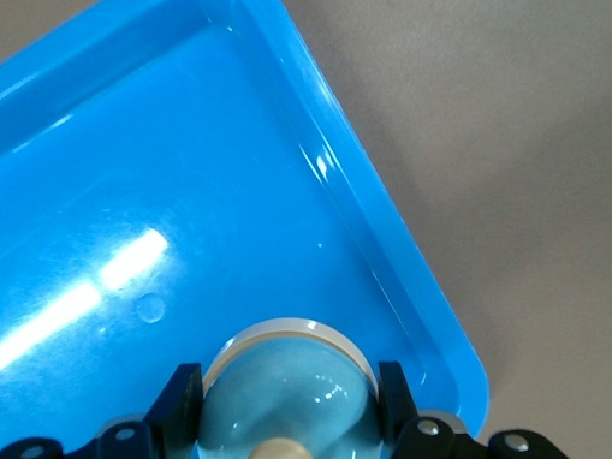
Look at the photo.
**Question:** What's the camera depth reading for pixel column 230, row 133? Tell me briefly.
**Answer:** Estimated at 23.4 cm.

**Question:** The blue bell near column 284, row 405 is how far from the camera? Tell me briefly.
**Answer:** 12.9 cm.

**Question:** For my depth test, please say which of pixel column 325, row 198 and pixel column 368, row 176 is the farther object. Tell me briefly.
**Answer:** Pixel column 325, row 198 is more distant.

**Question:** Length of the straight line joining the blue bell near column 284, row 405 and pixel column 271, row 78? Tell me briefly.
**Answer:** Somewhere around 15.5 cm.

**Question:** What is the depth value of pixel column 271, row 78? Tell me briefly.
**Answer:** Depth: 22.4 cm.

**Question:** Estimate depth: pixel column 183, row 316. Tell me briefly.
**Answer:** It's roughly 24.9 cm from the lens.

